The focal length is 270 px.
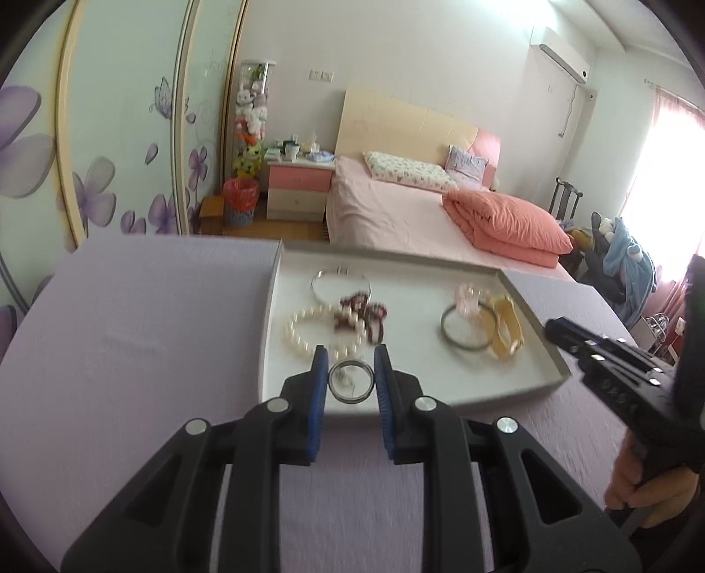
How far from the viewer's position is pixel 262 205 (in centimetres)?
195.3

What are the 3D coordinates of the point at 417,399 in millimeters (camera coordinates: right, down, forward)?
(21, 35, 77)

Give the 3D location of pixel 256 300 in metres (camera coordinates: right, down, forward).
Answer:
(-0.100, 0.014, 0.275)

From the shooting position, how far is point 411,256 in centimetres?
35.1

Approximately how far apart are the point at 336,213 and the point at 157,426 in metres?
1.476

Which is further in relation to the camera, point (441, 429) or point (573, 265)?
point (573, 265)

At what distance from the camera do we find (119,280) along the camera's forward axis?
24.4cm

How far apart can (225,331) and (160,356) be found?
0.229 ft

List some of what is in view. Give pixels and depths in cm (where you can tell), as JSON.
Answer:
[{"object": "small round glass-faced locket", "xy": [351, 381]}, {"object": "dark red bead strand", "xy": [361, 315]}, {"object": "white tray", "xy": [433, 373], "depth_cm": 24.7}, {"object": "silver bangle", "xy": [339, 282]}, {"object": "pearl bracelet", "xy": [304, 335]}]

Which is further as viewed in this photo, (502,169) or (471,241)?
(502,169)

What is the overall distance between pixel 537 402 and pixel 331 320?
255 mm

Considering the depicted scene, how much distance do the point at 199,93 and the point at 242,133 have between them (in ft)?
1.787

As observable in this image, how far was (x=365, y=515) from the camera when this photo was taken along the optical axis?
13.7cm

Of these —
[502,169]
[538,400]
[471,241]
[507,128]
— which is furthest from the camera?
[502,169]

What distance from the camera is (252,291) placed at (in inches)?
11.19

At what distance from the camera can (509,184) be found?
2355 millimetres

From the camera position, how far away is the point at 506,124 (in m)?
1.936

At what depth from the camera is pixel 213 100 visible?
1.285 metres
